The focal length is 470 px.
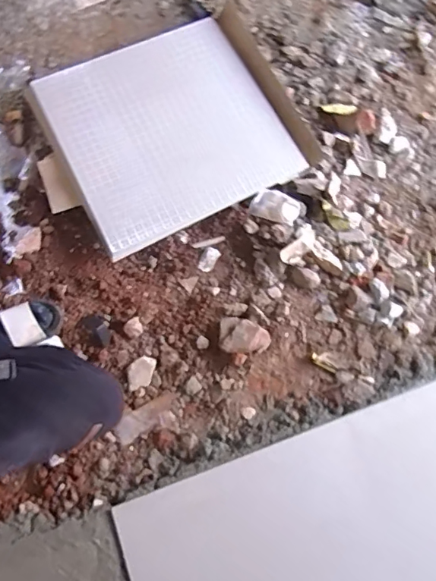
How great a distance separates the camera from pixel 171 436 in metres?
1.204

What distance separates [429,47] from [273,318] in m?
1.013

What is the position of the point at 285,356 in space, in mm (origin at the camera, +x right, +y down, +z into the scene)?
(178, 174, 1277)

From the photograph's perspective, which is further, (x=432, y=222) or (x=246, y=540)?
(x=432, y=222)

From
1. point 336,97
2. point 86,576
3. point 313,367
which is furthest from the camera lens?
point 336,97

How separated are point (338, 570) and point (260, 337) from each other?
1.825 ft

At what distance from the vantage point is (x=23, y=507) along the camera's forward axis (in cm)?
112.5

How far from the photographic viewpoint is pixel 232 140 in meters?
1.331

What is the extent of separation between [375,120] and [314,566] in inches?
47.55

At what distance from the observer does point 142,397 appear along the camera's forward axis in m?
1.232

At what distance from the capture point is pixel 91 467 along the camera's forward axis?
1.172m

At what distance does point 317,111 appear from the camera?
141.6cm

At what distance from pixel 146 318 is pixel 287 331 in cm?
38.2

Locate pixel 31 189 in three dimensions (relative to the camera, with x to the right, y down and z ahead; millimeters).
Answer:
(-531, -289, 1310)

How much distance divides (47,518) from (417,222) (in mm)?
1239

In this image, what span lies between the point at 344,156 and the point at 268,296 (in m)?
0.493

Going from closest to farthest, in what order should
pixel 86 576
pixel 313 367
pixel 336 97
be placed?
pixel 86 576, pixel 313 367, pixel 336 97

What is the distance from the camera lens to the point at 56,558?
1095mm

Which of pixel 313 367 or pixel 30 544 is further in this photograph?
pixel 313 367

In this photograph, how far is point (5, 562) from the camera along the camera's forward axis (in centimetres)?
108.6

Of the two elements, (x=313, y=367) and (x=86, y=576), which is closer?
(x=86, y=576)

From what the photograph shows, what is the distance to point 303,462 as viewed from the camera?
47.29 inches

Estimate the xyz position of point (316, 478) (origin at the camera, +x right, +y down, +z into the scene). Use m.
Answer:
(0.239, 0.456, 1.197)
